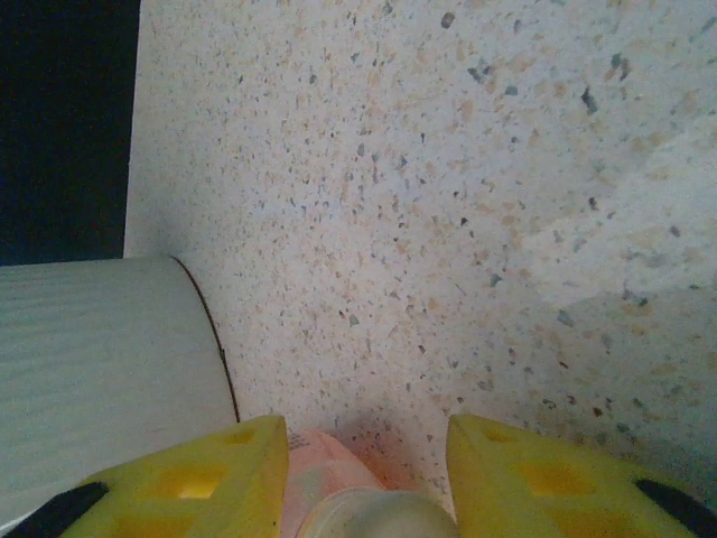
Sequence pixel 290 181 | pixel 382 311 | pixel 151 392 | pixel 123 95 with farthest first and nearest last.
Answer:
pixel 123 95
pixel 151 392
pixel 290 181
pixel 382 311

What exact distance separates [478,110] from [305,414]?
0.473 feet

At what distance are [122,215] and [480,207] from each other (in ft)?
1.56

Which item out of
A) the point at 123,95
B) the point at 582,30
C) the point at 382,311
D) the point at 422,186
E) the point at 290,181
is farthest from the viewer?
the point at 123,95

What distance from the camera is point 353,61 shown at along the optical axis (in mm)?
125

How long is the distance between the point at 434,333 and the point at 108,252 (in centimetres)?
51.7

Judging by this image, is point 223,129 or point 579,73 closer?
point 579,73

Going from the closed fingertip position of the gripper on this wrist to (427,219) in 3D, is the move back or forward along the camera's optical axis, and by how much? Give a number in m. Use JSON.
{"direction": "forward", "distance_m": 0.019}

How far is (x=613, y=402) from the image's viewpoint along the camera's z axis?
0.265 feet

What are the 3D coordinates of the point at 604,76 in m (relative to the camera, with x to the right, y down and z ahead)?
(0.041, -0.033, 0.073)

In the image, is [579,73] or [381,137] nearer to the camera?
[579,73]

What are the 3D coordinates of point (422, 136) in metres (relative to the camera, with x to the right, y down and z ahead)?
(0.016, -0.034, 0.108)

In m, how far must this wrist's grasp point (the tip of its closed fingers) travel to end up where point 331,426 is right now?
0.08

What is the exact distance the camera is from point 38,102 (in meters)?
0.33

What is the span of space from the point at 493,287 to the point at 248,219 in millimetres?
138

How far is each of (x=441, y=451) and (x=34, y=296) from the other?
241 millimetres

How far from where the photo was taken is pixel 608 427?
82 mm

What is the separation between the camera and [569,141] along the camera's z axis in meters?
0.08

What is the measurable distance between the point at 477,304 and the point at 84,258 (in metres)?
0.54

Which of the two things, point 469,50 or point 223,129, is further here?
point 223,129

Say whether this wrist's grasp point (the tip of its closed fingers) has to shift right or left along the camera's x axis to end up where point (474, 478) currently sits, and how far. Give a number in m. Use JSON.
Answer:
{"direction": "right", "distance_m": 0.018}

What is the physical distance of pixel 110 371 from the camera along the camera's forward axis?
23.3 cm

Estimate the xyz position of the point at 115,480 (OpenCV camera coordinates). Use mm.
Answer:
(-36, 31, 64)

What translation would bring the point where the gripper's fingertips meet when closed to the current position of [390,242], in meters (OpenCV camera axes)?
(0.007, -0.043, 0.032)

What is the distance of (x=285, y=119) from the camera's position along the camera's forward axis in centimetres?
16.2

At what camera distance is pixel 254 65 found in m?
0.17

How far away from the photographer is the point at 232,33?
0.19 meters
